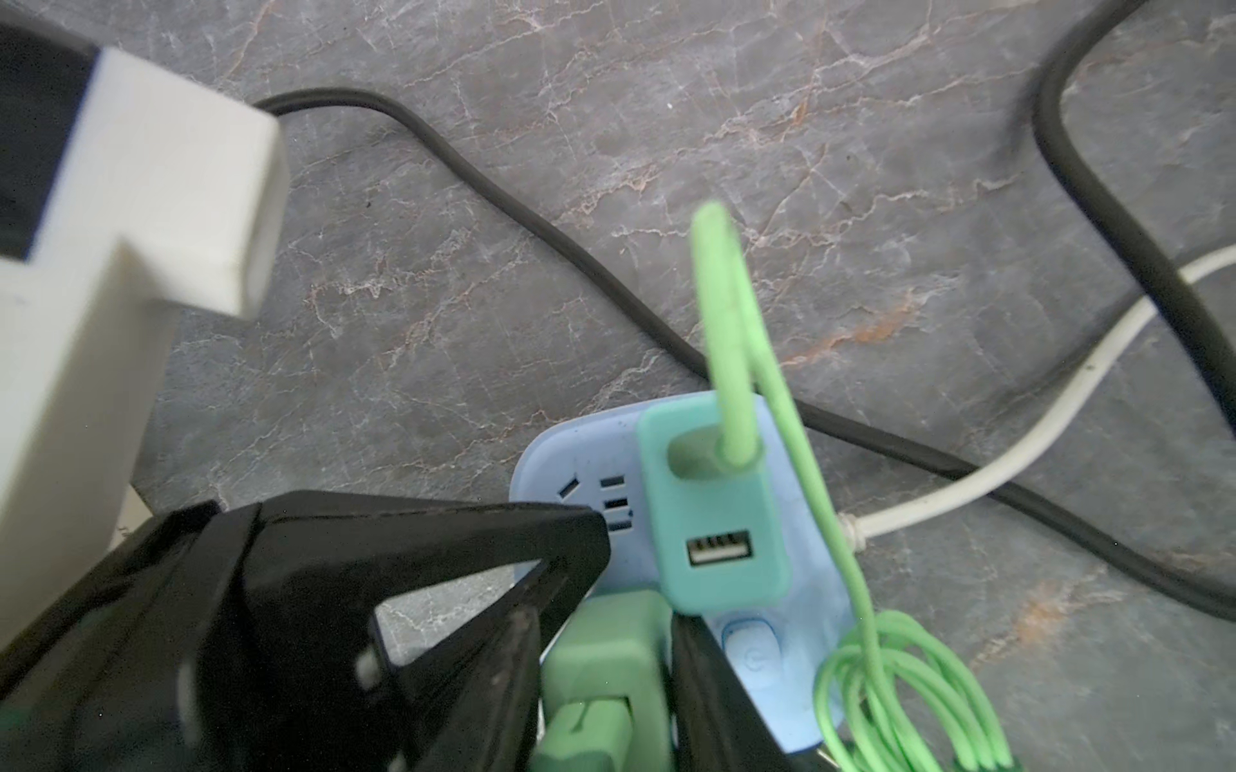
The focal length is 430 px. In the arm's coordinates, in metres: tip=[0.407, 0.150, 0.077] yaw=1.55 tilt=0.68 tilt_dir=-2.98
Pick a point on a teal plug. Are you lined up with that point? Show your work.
Teal plug: at (723, 561)
Spot straight below the gripper: (607, 631)
Error right in the picture: about 0.025 m
Error up in the picture: about 0.016 m
Picture right, in the arm's axes = (cos(yaw), sin(yaw)) = (cos(1.55), sin(1.55)) = (0.021, 1.000)
Picture up, in the arm's axes = (-sin(yaw), cos(yaw)) = (-1.000, 0.021)
Move = error right * picture right + error up * picture up = 0.025 * (0.021, 1.000) + 0.016 * (-1.000, 0.021) = (-0.015, 0.025) m
Goal = tip + move = (0.407, 0.150) + (-0.015, 0.025) = (0.392, 0.175) m
Length of the move = sqrt((-0.015)^2 + 0.025^2) = 0.029 m
Lined up (within 0.02 m)? 0.029 >= 0.02, so no
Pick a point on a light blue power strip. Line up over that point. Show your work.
Light blue power strip: at (577, 464)
Spot straight below the gripper: (607, 631)
Error right in the picture: about -0.015 m
Error up in the picture: about 0.035 m
Picture right, in the arm's axes = (cos(yaw), sin(yaw)) = (cos(1.55), sin(1.55)) = (0.021, 1.000)
Picture up, in the arm's axes = (-sin(yaw), cos(yaw)) = (-1.000, 0.021)
Move = error right * picture right + error up * picture up = -0.015 * (0.021, 1.000) + 0.035 * (-1.000, 0.021) = (-0.035, -0.014) m
Goal = tip + move = (0.407, 0.150) + (-0.035, -0.014) = (0.372, 0.136) m
Length of the move = sqrt((-0.035)^2 + (-0.014)^2) = 0.038 m
Lined up before the move (within 0.02 m)? 0.038 >= 0.02, so no
